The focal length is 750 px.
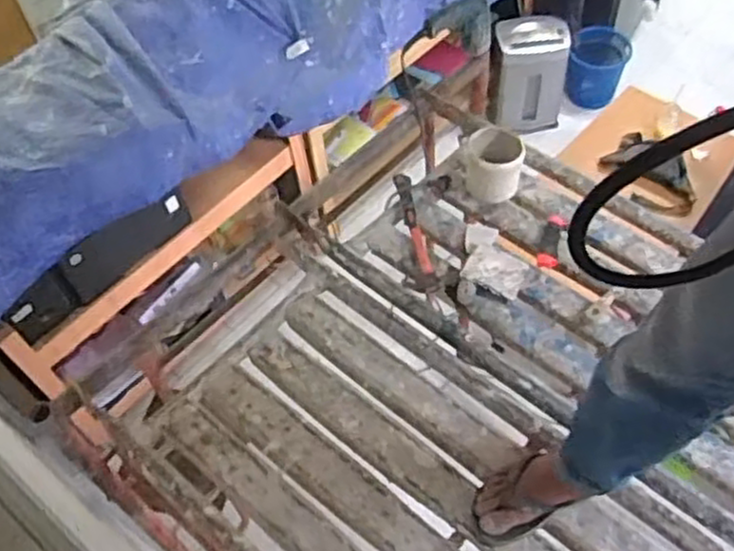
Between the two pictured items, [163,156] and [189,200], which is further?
[189,200]

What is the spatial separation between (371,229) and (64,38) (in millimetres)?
1540

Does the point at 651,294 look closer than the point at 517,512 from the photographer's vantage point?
No

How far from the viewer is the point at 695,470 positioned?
1148 millimetres

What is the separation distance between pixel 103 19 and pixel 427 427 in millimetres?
2053

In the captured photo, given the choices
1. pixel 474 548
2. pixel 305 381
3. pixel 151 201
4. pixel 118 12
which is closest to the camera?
pixel 474 548

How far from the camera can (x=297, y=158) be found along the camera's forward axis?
112.09 inches

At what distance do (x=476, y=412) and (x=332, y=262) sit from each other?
15.65 inches

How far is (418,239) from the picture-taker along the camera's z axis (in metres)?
1.447

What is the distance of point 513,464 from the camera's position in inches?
45.96

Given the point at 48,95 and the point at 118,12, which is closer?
the point at 48,95

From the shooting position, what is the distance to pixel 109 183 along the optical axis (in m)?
2.319

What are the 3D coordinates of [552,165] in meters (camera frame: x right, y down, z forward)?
(0.379, -0.224, 1.521)

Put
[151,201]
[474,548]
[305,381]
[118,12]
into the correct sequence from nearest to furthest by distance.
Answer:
[474,548], [305,381], [151,201], [118,12]

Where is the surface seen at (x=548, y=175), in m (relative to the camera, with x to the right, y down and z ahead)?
(0.367, -0.202, 1.503)

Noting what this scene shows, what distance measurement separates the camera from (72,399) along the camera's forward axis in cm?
131.5

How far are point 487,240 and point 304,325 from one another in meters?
0.377

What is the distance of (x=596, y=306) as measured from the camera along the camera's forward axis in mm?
1310

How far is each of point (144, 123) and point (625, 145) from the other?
163.1cm

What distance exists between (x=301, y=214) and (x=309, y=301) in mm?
215

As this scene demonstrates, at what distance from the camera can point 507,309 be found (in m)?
1.341

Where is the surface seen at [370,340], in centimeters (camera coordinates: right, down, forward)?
(0.7, 11.4, 132.5)

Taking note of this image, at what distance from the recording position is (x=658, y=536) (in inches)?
43.62
